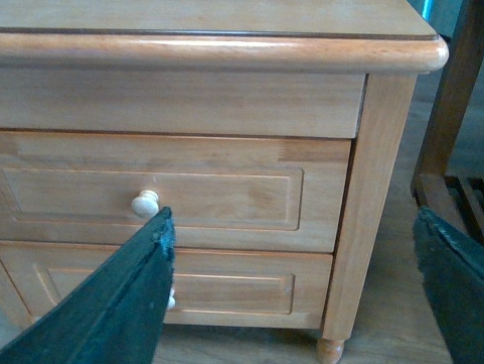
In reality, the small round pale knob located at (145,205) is 2.5 centimeters wide.
